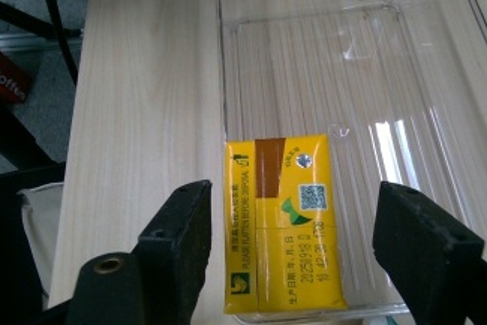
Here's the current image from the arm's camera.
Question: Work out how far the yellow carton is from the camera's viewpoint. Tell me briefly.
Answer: Approximately 112mm.

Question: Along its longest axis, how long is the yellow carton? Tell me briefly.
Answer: Best guess, 61mm.

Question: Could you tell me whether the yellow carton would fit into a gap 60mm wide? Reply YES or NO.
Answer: YES

